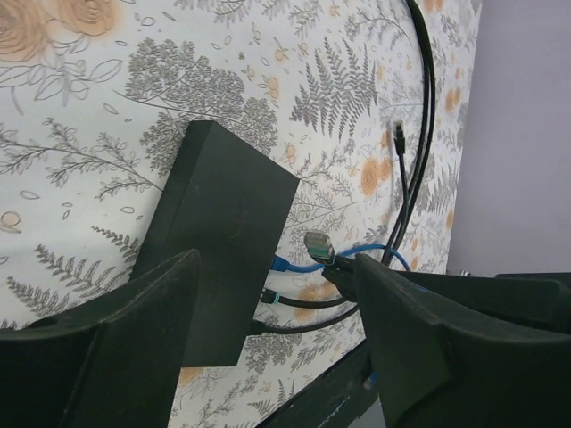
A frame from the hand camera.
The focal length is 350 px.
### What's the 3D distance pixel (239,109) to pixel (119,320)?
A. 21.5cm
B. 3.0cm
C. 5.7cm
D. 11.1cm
A

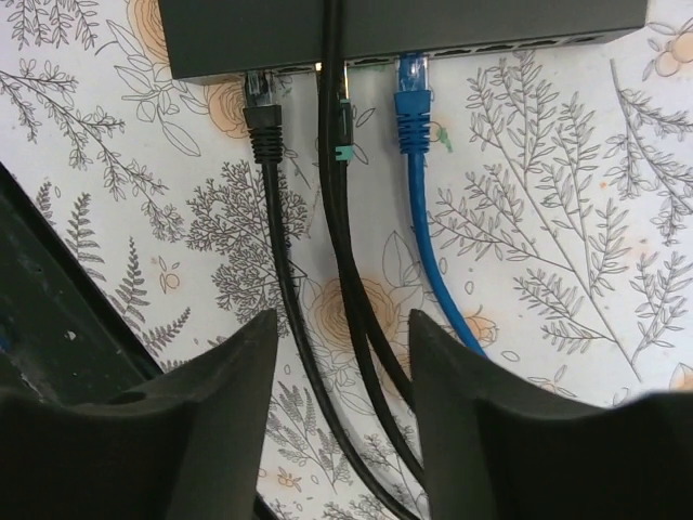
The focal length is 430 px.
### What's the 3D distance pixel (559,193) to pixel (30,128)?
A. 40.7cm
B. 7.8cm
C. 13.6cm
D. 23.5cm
D

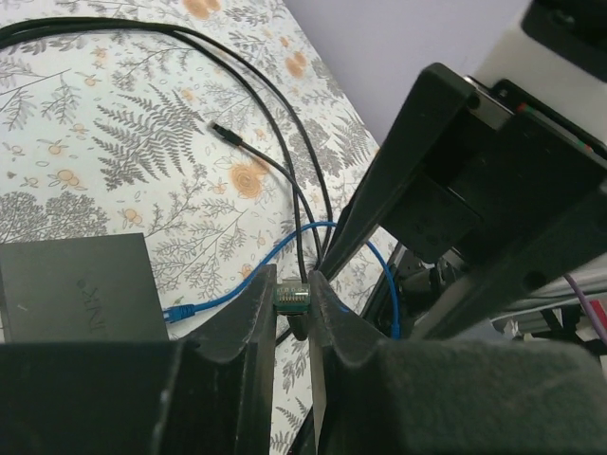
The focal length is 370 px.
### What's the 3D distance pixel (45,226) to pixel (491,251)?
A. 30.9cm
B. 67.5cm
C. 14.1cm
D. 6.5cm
A

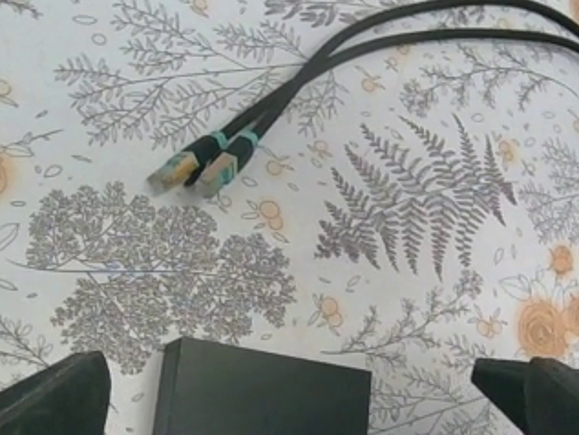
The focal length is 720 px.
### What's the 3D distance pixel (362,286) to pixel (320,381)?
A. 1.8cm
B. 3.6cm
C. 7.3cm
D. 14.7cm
C

